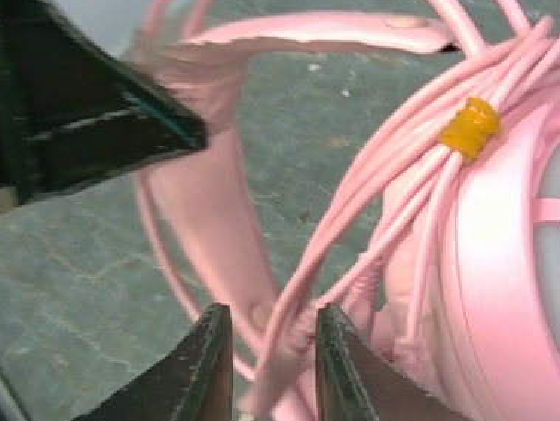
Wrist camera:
**I need to know which is nearer the camera, point [98, 206] or point [189, 75].**
Point [189, 75]

**I need to know: is point [490, 162] over 0.077 m from the camera?**
Yes

**Which sits in front relative to the camera, point [327, 365] or point [404, 420]?**
Point [404, 420]

**depth from camera for point [75, 100]
I need it in metres. A rough figure will do.**
About 0.24 m

**What depth does the camera see point [83, 165] at in metres? A rough figure will do.**
About 0.25 m

**Quick check: how far is point [404, 420] from point [490, 162] in metres? A rough figure will do.**
About 0.08 m

**what is distance between point [327, 365] and point [98, 206]
I need it in metres. A rough figure will do.**
About 0.50 m

